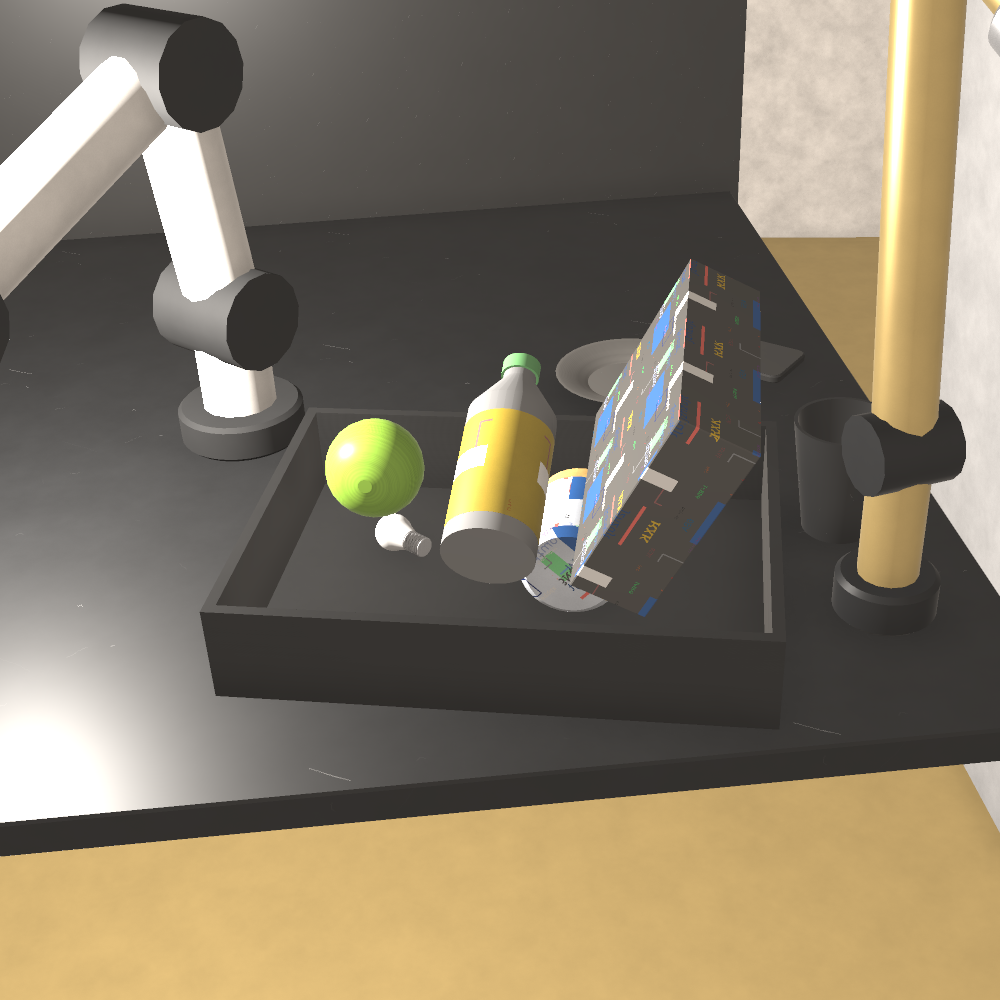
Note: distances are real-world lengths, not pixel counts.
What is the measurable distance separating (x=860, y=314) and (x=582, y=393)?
2021mm

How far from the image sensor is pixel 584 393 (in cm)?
137.5

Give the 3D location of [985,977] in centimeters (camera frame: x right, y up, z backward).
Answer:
(56.8, -55.9, -167.4)

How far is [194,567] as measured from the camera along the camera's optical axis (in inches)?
46.23

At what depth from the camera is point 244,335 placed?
1260mm

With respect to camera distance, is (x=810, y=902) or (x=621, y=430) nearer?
(x=621, y=430)

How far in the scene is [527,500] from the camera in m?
1.026

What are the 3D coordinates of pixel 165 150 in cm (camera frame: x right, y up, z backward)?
(-27.4, 28.6, -117.1)

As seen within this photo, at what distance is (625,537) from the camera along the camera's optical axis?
0.965 m

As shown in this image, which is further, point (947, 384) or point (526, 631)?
point (947, 384)

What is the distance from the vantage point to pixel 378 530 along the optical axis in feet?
3.817

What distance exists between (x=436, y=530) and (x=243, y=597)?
20.2 cm

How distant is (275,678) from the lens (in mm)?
1015

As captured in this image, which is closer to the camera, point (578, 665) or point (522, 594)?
point (578, 665)

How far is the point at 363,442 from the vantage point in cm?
112.8

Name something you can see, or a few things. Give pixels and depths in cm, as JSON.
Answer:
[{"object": "bottle", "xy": [501, 478], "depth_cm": 102.6}, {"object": "bulb", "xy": [401, 536], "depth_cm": 115.5}]

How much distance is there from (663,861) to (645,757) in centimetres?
94.8

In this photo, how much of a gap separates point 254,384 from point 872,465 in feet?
1.914
